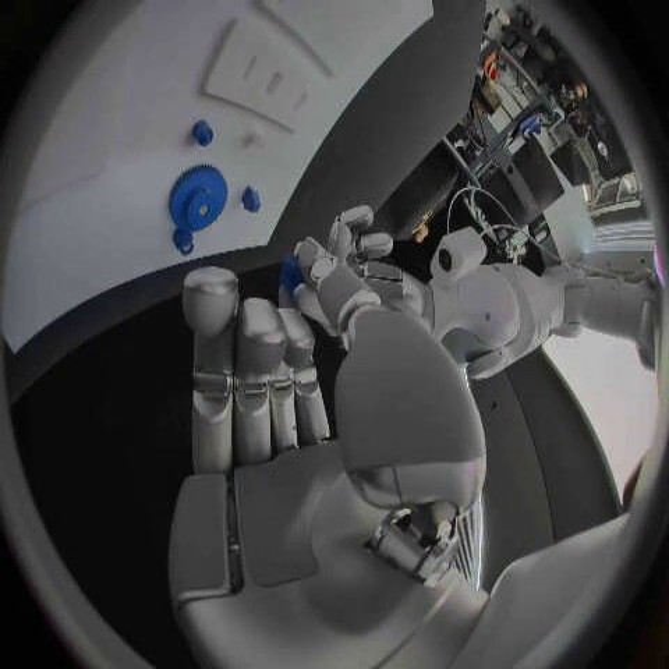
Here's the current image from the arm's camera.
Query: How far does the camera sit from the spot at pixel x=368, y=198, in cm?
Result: 46.8 cm, roughly.
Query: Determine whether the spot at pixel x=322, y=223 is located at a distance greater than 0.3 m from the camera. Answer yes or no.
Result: yes
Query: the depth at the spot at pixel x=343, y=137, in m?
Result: That's 0.223 m.
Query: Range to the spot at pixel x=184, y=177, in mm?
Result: I'd estimate 113 mm.
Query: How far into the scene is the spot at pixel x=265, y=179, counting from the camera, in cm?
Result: 19.3 cm.
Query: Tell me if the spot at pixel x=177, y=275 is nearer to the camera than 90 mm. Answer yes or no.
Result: no
